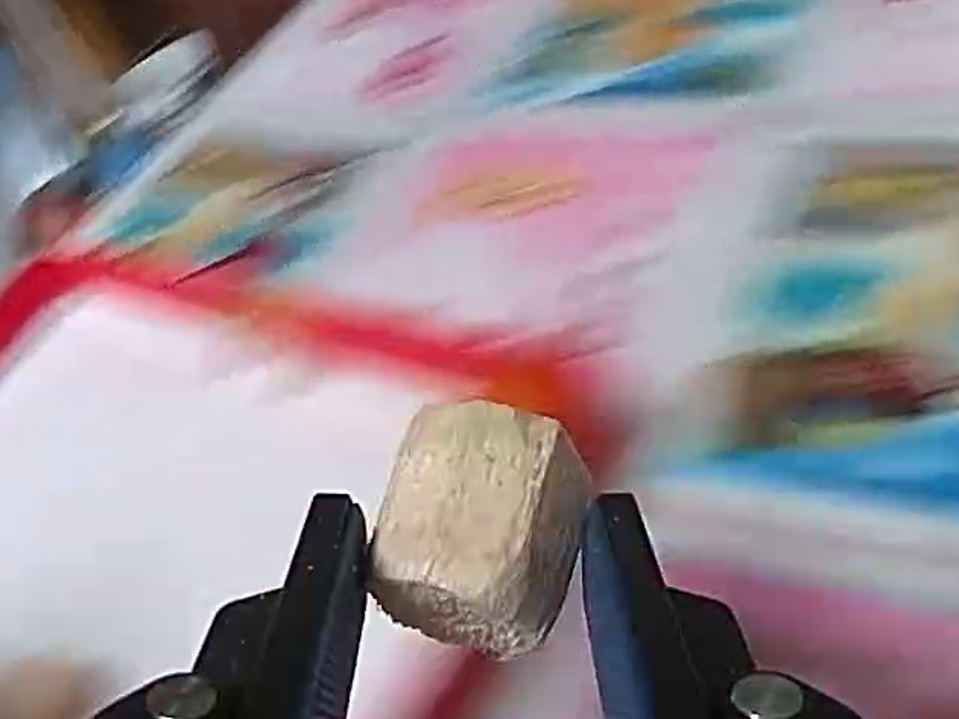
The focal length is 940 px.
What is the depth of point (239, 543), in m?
0.241
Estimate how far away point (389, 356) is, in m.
0.262
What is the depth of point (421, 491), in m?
0.119
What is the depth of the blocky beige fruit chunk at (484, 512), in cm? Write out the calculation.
True span ≈ 3.3 cm
Endpoints: (444, 643), (517, 407)
Apparent span = √((517 − 444)² + (643 − 407)²) = 247 px
Depth = focal length × true span / apparent span = 940 × 3.3 / 247 = 12.6 cm
